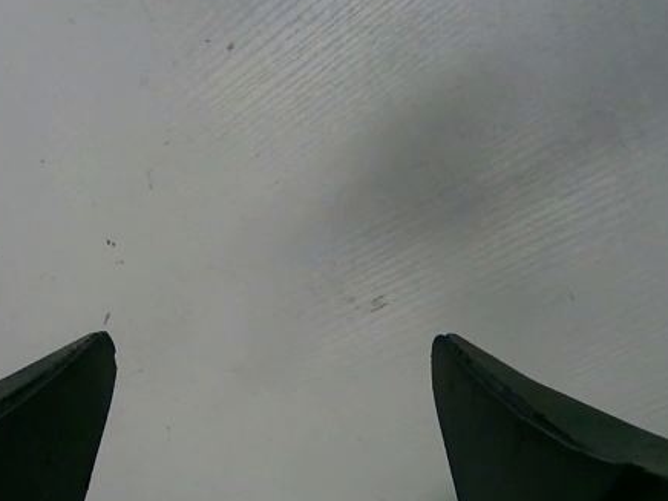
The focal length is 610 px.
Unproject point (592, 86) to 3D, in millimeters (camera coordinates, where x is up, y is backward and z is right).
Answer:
(61, -234, 97)

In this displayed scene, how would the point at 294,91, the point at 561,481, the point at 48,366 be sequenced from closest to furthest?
1. the point at 561,481
2. the point at 48,366
3. the point at 294,91

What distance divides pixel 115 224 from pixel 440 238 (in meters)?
0.15

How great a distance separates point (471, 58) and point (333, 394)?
165 mm

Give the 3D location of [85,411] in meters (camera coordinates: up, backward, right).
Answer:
(-0.034, -0.124, -0.053)

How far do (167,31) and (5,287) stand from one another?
6.46 inches

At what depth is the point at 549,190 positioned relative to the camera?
9.82 inches

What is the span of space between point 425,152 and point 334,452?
15.9 centimetres

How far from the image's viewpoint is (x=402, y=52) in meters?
0.24

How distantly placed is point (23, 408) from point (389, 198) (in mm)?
187

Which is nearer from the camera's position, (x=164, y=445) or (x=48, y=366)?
(x=48, y=366)

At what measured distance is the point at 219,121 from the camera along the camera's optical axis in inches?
10.31

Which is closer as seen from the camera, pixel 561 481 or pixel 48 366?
pixel 561 481

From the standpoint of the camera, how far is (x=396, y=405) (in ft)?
0.96

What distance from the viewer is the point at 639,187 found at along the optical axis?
0.24m

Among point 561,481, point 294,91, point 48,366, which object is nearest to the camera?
point 561,481

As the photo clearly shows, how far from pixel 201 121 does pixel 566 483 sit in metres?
0.22

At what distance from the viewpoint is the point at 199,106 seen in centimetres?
26.1

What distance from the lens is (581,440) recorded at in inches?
3.26

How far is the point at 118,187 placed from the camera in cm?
28.0

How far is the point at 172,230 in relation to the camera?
283mm

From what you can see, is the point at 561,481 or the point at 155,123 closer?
the point at 561,481

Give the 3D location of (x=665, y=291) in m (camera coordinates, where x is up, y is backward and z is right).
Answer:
(-0.017, -0.255, 0.136)
